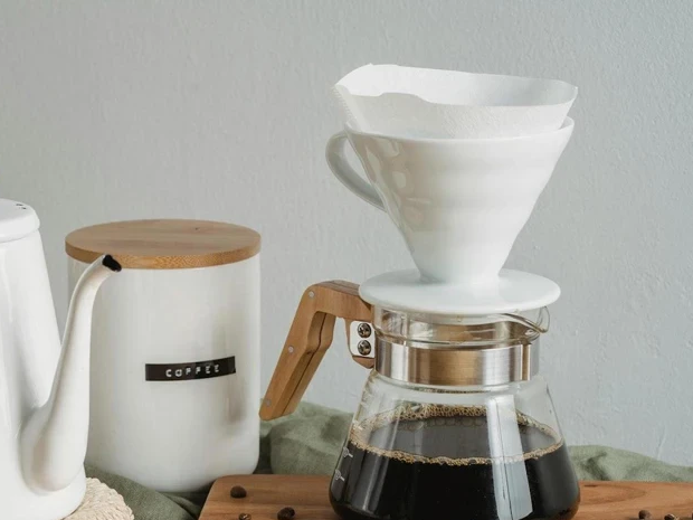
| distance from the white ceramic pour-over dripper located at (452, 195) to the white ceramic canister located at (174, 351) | 8.8 in. |
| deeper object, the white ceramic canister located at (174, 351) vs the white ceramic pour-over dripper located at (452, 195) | The white ceramic canister. |
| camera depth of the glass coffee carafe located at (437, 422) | 37.7 in. |
